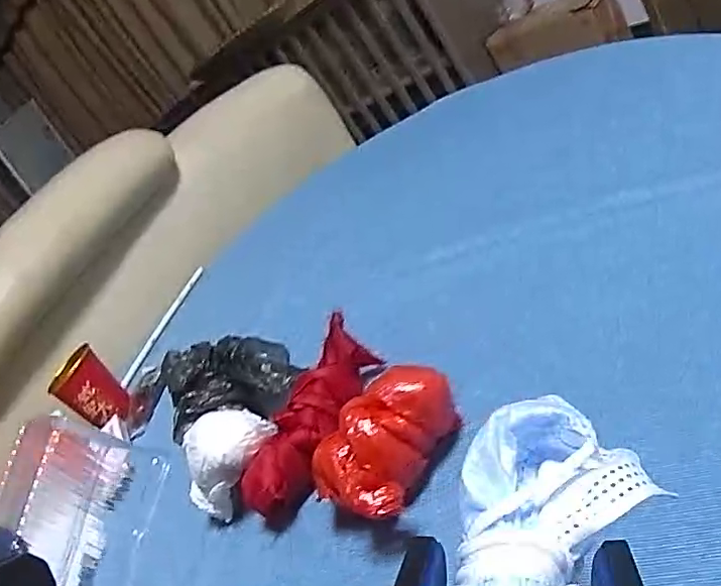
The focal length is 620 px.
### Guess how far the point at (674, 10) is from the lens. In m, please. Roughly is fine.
around 2.12m

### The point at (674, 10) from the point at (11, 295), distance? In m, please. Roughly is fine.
around 2.48m

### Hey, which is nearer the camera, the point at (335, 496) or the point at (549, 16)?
the point at (335, 496)

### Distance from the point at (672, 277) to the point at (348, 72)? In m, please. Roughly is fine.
around 2.17m

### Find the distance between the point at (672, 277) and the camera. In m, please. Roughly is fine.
around 0.27m

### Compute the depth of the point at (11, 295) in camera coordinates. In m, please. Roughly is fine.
around 0.67m

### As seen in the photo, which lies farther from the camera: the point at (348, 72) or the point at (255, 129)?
the point at (348, 72)

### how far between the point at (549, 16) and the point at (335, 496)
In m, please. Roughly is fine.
around 2.23m

